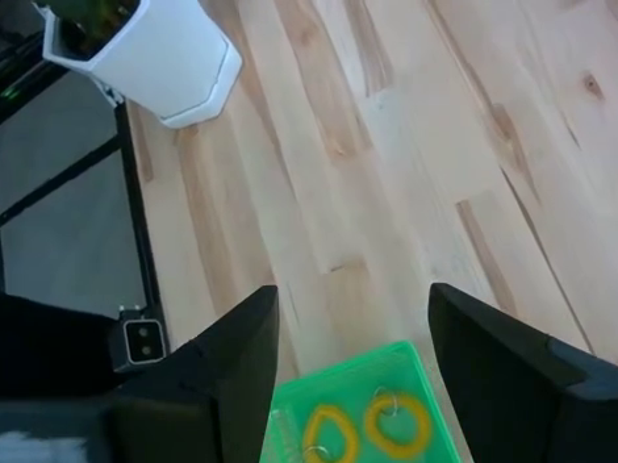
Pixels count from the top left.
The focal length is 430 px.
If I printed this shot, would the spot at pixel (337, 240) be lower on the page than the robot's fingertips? No.
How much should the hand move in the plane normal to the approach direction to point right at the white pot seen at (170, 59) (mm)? In the end effector's frame, pointing the fingers straight at the white pot seen at (170, 59) calls for a shift of 151 mm left and 69 mm up.
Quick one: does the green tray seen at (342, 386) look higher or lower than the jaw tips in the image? The green tray seen at (342, 386) is lower in the image.
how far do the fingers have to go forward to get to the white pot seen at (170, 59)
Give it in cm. Around 33.3 cm to go.
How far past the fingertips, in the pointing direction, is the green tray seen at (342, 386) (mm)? 195 mm from the fingertips.
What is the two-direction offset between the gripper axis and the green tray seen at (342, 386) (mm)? Move the gripper 7 mm right and 188 mm down.
